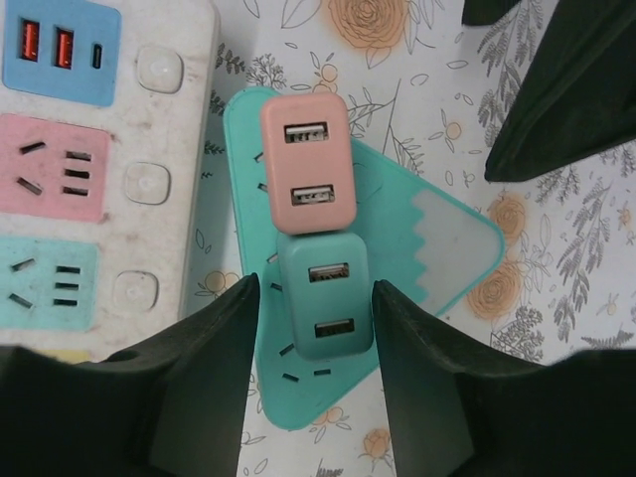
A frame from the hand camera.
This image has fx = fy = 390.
To get the pink plug at column 309, row 164 over to the unheld socket, would it have to move closer to the camera or farther from the camera?
(1) closer
(2) farther
Answer:
2
in the picture, is the pink plug at column 309, row 164 down or up relative to the teal plug at column 325, row 266?
(1) up
(2) down
Answer:
1
Is the pink plug at column 309, row 164 narrow enough to fit between the fingers when they open to 5.3 cm?
(1) No
(2) Yes
Answer:
2
